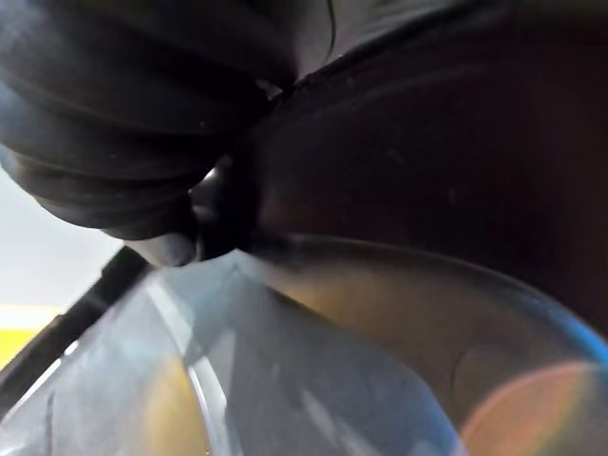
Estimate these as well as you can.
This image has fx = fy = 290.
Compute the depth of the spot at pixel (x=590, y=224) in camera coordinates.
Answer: Approximately 9.0 centimeters.
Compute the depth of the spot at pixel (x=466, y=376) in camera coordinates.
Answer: Approximately 10.3 centimeters.
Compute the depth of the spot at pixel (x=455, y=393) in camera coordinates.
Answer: Approximately 10.1 centimeters.
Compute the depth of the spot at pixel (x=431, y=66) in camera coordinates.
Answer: Approximately 9.1 centimeters.
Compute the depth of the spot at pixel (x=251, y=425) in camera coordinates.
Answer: Approximately 14.4 centimeters.
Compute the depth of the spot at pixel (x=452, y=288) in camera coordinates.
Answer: Approximately 11.4 centimeters.
